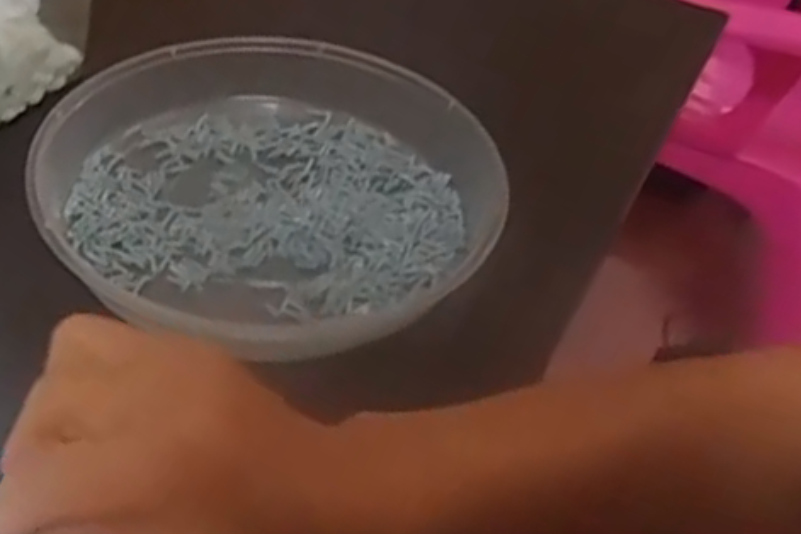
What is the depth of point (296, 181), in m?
0.487
